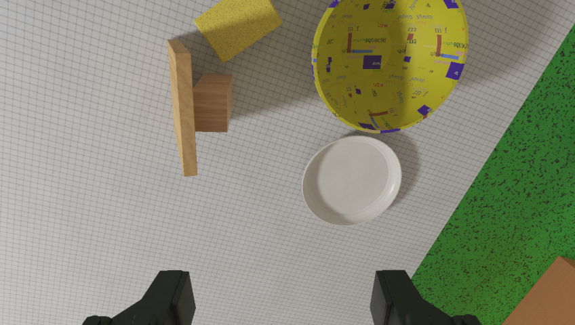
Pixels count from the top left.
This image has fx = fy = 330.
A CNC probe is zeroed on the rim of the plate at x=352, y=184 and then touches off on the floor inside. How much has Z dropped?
1.7 cm
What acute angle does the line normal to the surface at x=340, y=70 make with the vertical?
39 degrees
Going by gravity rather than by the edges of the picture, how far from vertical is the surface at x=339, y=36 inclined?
50 degrees
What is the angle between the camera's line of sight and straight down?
25 degrees
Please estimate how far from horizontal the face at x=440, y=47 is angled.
67 degrees
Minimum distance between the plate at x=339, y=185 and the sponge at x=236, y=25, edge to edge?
17.4 cm
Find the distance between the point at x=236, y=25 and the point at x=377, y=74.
20.2 cm
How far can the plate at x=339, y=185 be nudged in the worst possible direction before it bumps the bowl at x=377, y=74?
4.7 cm
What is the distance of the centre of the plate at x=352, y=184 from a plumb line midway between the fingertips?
20.2 cm
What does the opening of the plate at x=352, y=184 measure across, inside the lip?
15.5 cm
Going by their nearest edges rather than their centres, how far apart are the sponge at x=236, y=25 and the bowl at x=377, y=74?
4.3 cm
